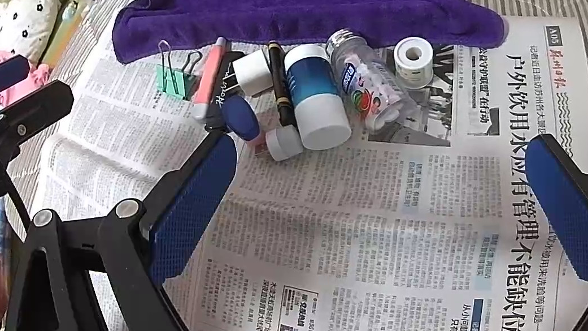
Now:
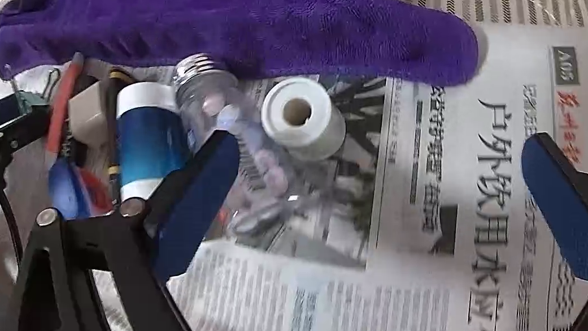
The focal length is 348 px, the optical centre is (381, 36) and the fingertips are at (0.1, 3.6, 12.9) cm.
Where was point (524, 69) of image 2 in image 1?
[530, 38]
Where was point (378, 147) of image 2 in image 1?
[452, 80]
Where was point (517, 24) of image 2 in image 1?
[525, 16]
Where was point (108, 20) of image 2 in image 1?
[254, 13]
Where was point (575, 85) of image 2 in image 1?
[559, 46]
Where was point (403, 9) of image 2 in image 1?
[466, 5]
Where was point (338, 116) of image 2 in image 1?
[431, 61]
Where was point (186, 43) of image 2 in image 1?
[330, 26]
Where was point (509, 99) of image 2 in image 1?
[522, 54]
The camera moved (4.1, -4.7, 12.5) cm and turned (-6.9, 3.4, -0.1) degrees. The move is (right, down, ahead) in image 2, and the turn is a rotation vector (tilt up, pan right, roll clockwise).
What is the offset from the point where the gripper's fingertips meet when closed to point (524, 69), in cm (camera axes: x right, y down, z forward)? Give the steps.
In image 1: (530, 38)
Lens distortion: small
Without the rotation = (530, 38) rotated by (6.9, -3.4, 0.1) degrees = (507, -3)
Disparity in y = -3 - 69 = -72 px
Pixels from centre = -3 - 36 = -39 px
Depth = (focal length * move down - pixels from centre * move ahead) / disparity = (348 * (-4.7) - (-39) * 12.5) / (-72) = (-1635.6 - (-487.5)) / (-72) = -1148.1 / (-72) = 15.9 cm
Right of the camera ≈ 7.0 cm
Down from the camera ≈ 1.6 cm
From the fingertips = (right, down, depth) - fingertips = (7.0, 1.6, 15.9) - (0.1, 3.6, 12.9) = (6.9, -2.0, 3.0) cm
Between the fingers? no
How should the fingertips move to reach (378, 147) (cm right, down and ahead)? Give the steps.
In image 1: (452, 80)
Lens distortion: small
Without the rotation = (452, 80) rotated by (6.9, -3.4, 0.1) degrees = (430, 38)
Disparity in y = 38 - 147 = -109 px
Pixels from centre = 38 - 36 = 2 px
Depth = (focal length * move down - pixels from centre * move ahead) / disparity = (348 * (-4.7) - 2 * 12.5) / (-109) = (-1635.6 - 25) / (-109) = -1660.6 / (-109) = 15.2 cm
Right of the camera ≈ -0.2 cm
Down from the camera ≈ 5.0 cm
From the fingertips = (right, down, depth) - fingertips = (-0.2, 5.0, 15.2) - (0.1, 3.6, 12.9) = (-0.3, 1.4, 2.3) cm
Between the fingers? no
